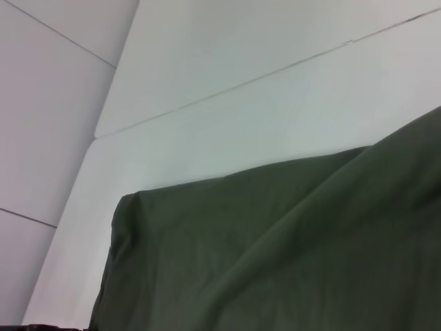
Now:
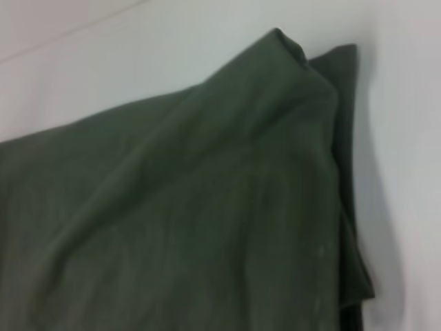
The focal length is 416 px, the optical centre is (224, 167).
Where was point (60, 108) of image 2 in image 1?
[199, 160]
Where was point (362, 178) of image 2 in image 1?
out of view
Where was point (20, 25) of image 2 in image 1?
[161, 84]
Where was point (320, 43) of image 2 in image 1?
out of view
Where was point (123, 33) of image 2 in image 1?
[260, 93]
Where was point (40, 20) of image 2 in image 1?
[180, 80]
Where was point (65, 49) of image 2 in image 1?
[203, 106]
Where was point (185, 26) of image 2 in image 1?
[323, 87]
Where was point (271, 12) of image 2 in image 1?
[420, 74]
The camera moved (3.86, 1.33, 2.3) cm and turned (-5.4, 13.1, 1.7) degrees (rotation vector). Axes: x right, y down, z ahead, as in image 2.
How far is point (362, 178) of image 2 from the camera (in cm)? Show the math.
In image 1: out of view, so can't triangulate
Depth by eye ≈ 24.9 cm
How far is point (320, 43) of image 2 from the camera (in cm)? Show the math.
In image 1: out of view, so can't triangulate
Depth by eye ≈ 30.8 cm
